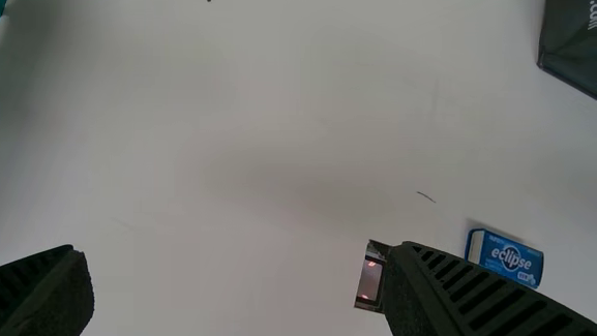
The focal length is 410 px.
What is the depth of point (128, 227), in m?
0.29
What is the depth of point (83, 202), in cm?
27.8
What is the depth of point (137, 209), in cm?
29.0
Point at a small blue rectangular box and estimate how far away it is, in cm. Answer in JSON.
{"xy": [515, 262], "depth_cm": 37.6}
